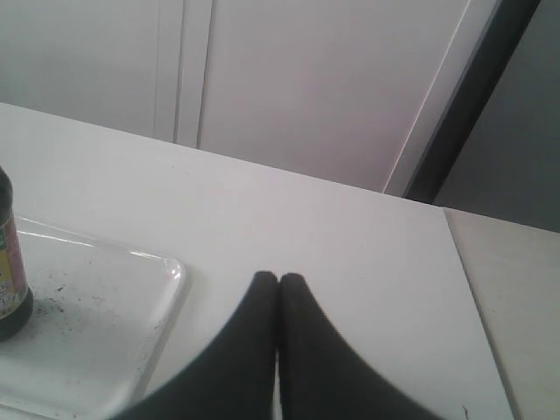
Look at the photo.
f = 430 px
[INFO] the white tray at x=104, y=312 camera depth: 43.5 centimeters
